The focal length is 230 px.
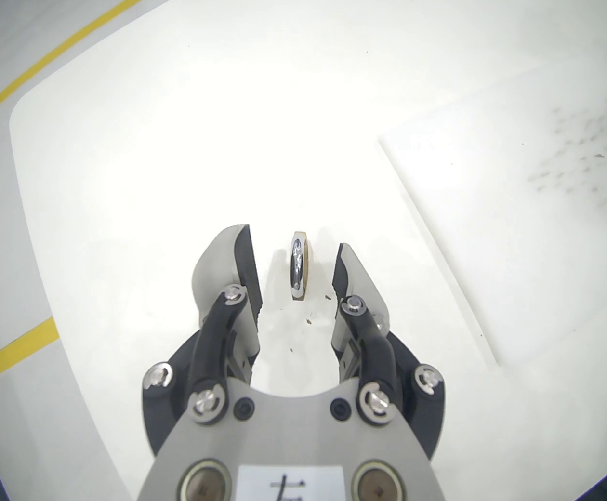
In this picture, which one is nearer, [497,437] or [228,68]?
[497,437]

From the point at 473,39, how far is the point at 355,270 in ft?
0.825

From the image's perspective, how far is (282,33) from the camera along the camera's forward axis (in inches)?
8.09

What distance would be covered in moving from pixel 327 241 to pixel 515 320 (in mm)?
152

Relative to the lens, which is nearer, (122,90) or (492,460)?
(492,460)

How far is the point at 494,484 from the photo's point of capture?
157mm

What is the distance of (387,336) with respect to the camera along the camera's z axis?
0.088 meters

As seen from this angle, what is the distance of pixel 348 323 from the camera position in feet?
0.277

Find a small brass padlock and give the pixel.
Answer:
(300, 273)

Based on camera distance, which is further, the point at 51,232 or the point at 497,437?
the point at 51,232

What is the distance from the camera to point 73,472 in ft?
0.580

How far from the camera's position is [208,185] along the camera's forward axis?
195 millimetres

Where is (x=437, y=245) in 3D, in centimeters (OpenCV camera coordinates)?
(10.2, -0.4, 17.6)

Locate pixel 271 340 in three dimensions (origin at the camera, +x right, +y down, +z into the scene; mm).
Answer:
(-25, 71, 179)

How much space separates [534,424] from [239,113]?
34.9cm

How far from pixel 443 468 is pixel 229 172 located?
28.8 cm

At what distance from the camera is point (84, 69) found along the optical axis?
218mm

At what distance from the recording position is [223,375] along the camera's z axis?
65 mm
